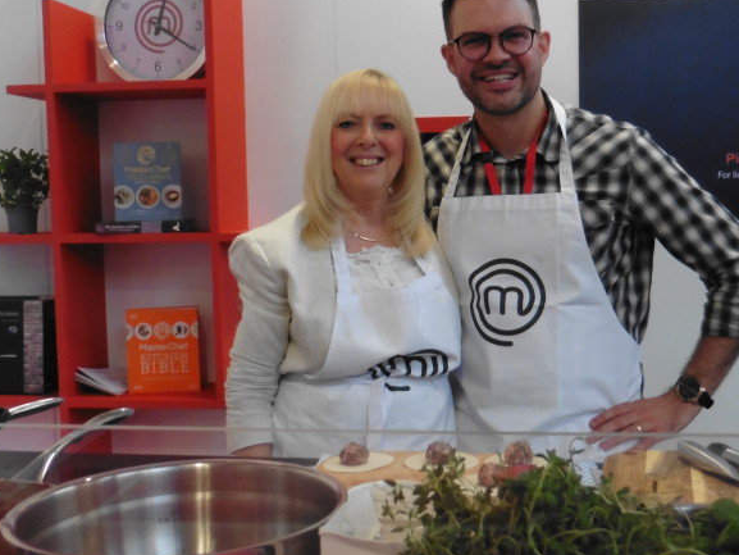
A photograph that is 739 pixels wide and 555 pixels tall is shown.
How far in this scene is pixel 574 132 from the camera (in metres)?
1.86

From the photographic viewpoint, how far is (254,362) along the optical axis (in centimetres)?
181

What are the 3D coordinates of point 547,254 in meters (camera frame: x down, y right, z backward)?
(-0.05, 0.35, -1.76)

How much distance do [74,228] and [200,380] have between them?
0.60 meters

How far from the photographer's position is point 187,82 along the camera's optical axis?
2.70 meters

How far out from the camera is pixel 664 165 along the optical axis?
179 centimetres

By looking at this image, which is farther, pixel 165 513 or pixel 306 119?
pixel 306 119

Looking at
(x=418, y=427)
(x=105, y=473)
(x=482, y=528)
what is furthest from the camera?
(x=418, y=427)

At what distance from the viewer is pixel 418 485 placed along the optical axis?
640mm

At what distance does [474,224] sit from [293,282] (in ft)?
1.23

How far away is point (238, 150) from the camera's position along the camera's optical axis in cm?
286

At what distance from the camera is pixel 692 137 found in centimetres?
261

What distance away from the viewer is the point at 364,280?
1.75m

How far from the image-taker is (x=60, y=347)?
2834 mm

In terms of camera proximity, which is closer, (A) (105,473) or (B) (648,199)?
(A) (105,473)

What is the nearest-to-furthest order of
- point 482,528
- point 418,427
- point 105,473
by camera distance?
point 482,528
point 105,473
point 418,427

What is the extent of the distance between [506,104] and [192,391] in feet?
4.91

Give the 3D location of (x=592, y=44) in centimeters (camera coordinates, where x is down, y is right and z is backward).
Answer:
(-70, 66, -266)

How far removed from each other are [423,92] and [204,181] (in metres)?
0.77

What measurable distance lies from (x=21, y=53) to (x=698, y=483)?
2.92m

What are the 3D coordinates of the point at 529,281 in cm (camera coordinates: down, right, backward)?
(1, 31, -175)

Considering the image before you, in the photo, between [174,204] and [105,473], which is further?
[174,204]

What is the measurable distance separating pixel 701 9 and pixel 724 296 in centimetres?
116
